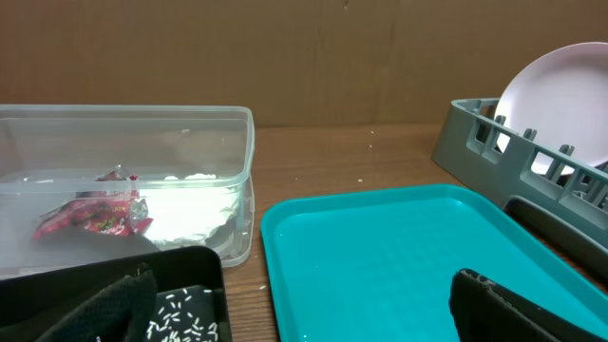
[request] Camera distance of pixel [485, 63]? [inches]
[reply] 25.6
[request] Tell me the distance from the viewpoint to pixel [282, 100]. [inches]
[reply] 23.4
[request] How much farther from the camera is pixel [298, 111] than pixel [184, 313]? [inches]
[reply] 13.9
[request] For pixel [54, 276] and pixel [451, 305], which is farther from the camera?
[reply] pixel [54, 276]
